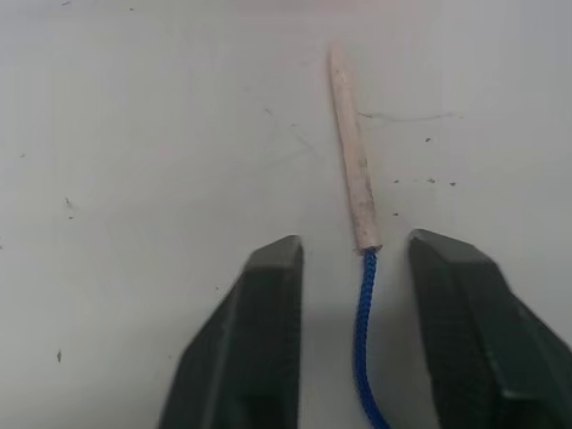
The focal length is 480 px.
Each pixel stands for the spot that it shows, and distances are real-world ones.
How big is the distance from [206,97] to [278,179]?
0.029 m

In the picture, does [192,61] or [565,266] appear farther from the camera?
[192,61]

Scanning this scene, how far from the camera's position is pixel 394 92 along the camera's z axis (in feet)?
0.371

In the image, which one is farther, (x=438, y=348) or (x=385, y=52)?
(x=385, y=52)

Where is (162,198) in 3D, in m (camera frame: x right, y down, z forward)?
(-0.028, -0.004, 0.110)

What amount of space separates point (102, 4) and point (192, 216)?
6.9cm

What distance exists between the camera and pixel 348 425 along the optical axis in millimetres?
90

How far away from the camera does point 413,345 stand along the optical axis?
0.093m

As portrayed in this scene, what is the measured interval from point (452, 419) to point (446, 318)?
0.61 inches

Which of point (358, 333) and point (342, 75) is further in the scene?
point (342, 75)

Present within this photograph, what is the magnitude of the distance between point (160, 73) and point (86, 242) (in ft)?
0.150

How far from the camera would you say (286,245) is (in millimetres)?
94

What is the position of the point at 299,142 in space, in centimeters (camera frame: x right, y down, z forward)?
(0.3, -1.7, 11.1)

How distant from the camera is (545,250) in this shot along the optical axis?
0.322 ft

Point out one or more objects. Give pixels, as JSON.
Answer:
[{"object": "lace", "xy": [361, 362]}]

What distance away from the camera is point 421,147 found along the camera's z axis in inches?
4.25

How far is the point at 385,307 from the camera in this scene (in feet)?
0.317

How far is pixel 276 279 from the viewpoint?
0.077 meters
